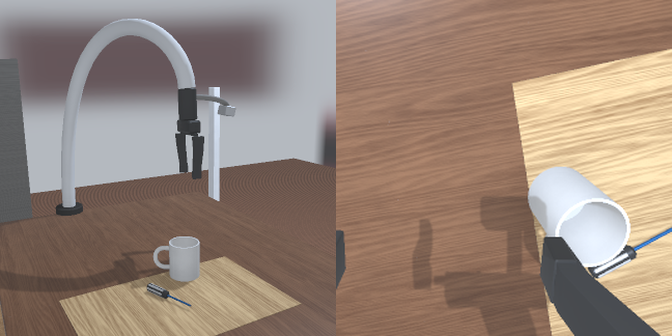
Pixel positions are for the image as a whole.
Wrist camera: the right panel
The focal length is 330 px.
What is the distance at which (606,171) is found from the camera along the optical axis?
0.406 meters

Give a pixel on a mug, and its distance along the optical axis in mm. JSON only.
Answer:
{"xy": [585, 223], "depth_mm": 393}

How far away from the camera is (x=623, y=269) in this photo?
460mm

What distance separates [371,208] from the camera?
35.8 centimetres

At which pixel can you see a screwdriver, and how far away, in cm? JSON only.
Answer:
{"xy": [625, 256], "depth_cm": 43.2}

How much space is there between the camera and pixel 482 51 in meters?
0.326

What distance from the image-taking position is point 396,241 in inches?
14.91

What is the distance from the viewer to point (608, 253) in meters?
0.349
